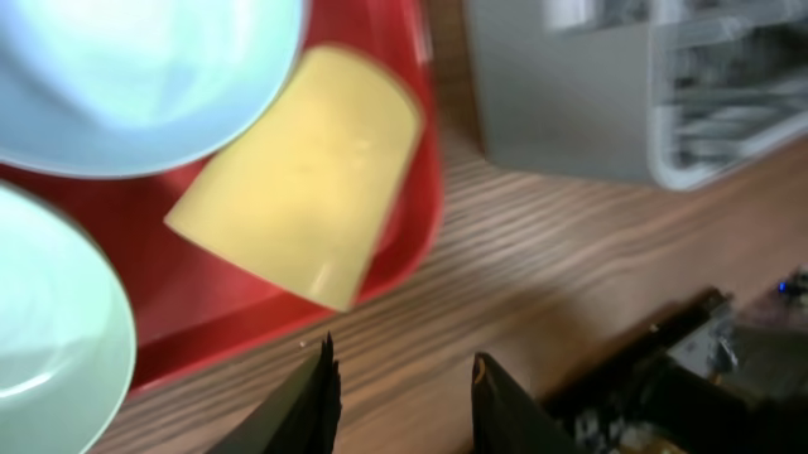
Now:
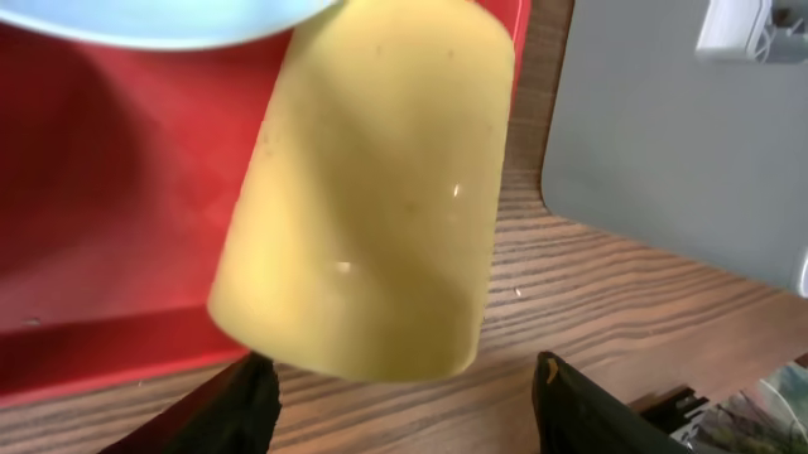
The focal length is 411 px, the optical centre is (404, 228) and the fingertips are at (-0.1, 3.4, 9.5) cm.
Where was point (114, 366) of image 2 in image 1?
[215, 350]
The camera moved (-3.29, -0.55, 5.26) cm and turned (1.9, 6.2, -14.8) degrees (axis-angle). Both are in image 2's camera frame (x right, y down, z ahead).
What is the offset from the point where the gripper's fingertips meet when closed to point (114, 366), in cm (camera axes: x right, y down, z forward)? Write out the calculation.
Match in image 1: (215, 350)
Lens distortion: small
Corrected for the turn = (215, 350) rotated by (-1.9, -6.2, 14.8) degrees = (127, 311)
Disparity in y = 311 - 366 = -55 px
Pixels from centre = 311 - 228 = 83 px
Depth = (focal length · move down - pixels from centre · move ahead) / disparity = (411 · (-0.55) - 83 · 5.26) / (-55) = (-226.05 - 436.58) / (-55) = -662.63 / (-55) = 12.0 cm
Right of the camera ≈ -8.6 cm
Down from the camera ≈ 4.1 cm
Offset = (right, down, depth) - fingertips = (-8.6, 4.1, 12.0) - (-0.1, 3.4, 9.5) = (-8.5, 0.7, 2.5) cm
Is that point where the fingertips would close? no
